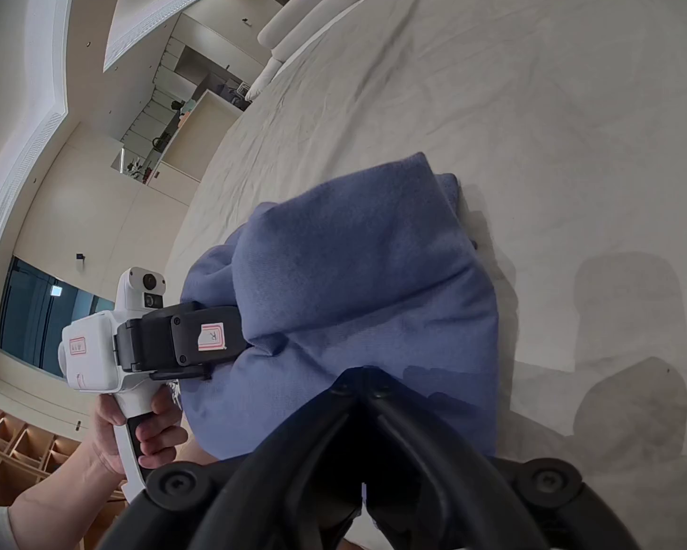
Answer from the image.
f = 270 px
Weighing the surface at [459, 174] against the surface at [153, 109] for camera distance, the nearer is the surface at [459, 174].
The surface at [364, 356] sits 0.115m from the camera.
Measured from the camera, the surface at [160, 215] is 2.918m away.
